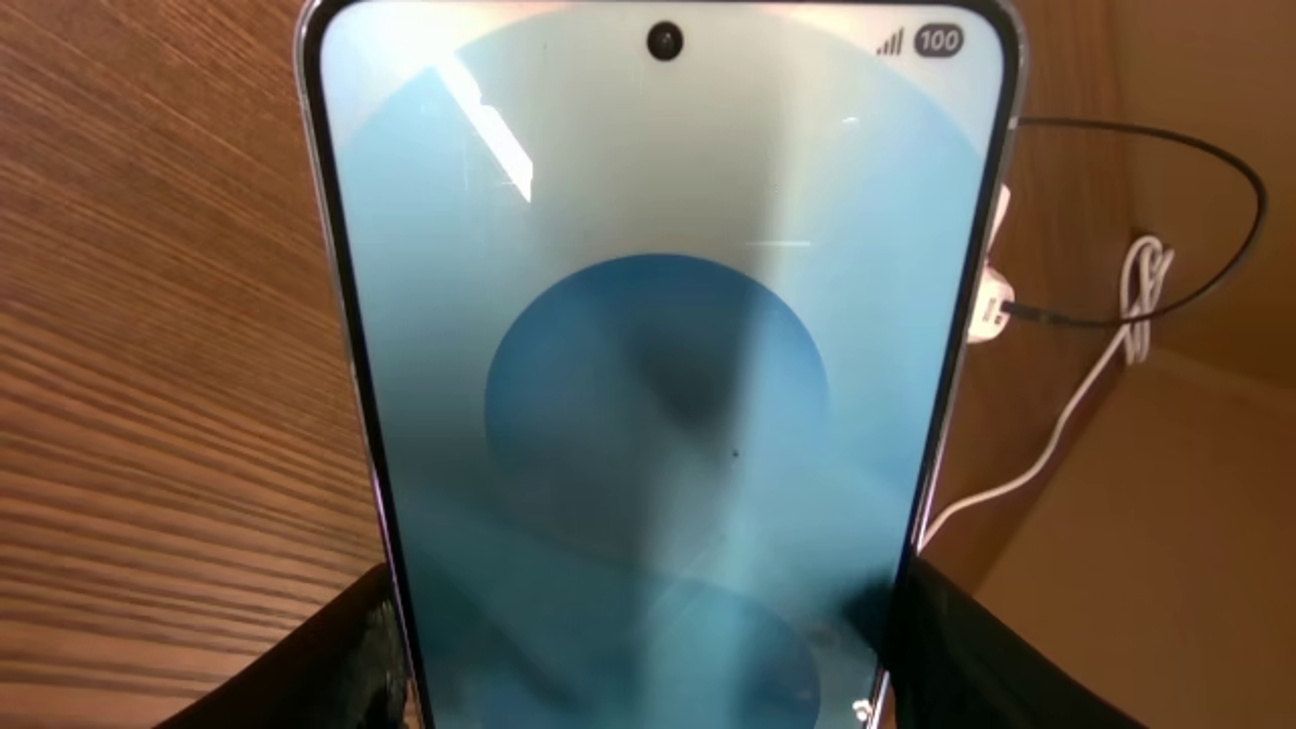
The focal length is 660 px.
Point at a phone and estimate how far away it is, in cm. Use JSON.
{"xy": [659, 191], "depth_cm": 6.9}
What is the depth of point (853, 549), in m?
0.087
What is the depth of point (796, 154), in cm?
6.8
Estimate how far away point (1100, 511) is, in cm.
77.3
